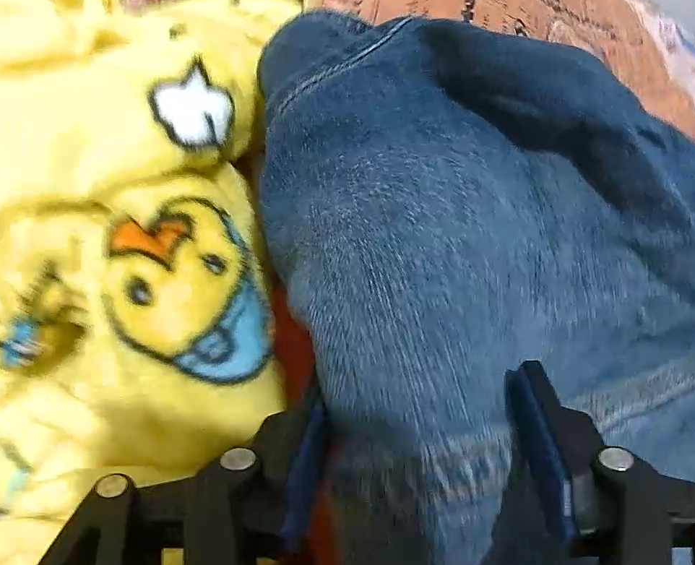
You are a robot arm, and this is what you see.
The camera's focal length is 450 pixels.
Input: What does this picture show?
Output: Two dark gripper fingers reach toward a piece of blue denim lying beside a fluffy yellow fabric with a cartoon duck print, with some orange patterned material behind.
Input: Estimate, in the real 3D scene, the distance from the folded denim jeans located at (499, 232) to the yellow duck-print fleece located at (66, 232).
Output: 6.2 inches
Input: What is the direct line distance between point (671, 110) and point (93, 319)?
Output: 19.1 inches
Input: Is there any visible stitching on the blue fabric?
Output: Yes, there are lines of stitching along its seams.
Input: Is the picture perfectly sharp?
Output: No, it looks somewhat soft and blurry in places.
